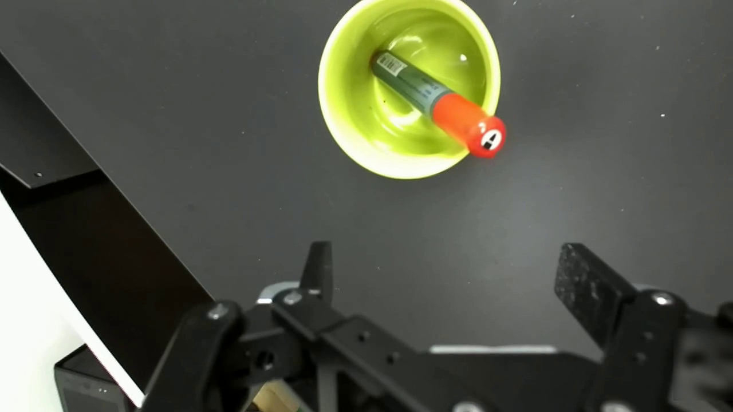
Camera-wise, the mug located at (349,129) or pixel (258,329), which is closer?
pixel (258,329)

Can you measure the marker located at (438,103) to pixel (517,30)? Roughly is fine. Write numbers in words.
eleven centimetres

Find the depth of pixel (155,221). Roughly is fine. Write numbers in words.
forty centimetres

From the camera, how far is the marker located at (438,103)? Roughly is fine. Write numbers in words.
twenty centimetres

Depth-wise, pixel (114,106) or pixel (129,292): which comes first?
pixel (114,106)

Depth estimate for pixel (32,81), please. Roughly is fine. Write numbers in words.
thirty-eight centimetres

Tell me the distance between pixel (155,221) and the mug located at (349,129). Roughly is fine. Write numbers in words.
twenty-six centimetres

